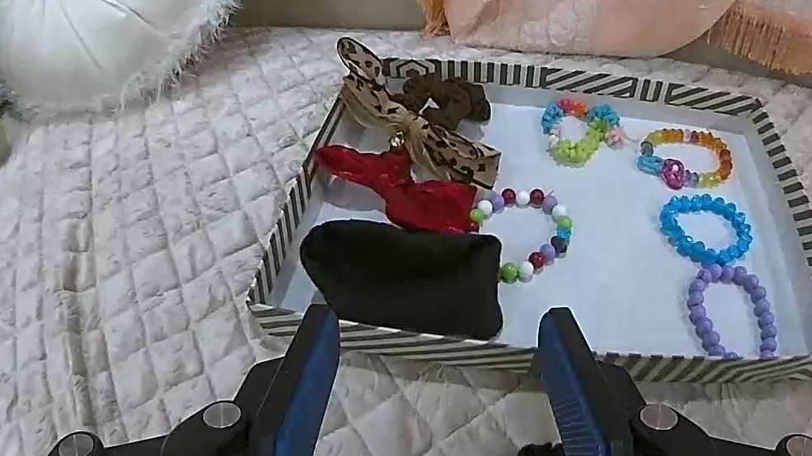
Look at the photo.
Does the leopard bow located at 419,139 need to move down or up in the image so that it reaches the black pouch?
down
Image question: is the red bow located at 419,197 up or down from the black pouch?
up
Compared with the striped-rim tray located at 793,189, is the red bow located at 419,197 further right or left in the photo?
left
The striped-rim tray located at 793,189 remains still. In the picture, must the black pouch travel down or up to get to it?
up
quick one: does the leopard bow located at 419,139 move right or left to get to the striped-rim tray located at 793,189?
right
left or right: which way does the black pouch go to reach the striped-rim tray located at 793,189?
right
